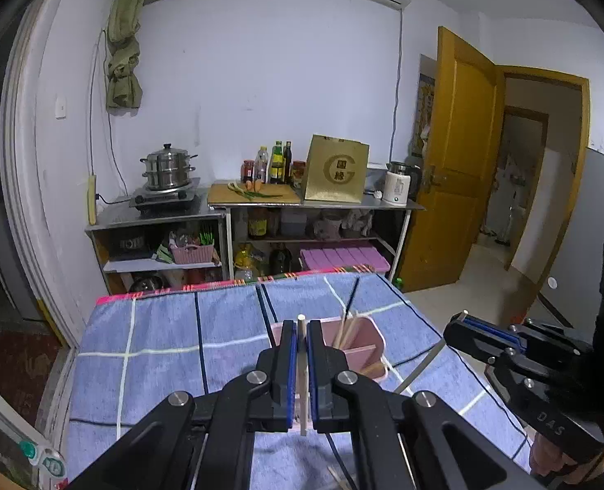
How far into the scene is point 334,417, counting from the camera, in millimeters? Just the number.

63

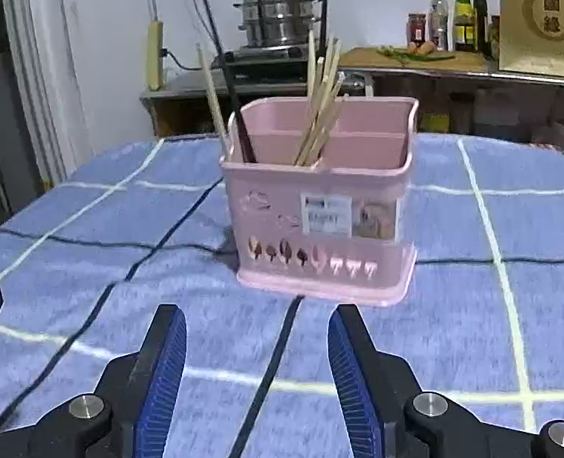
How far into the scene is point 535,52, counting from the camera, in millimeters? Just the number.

1029

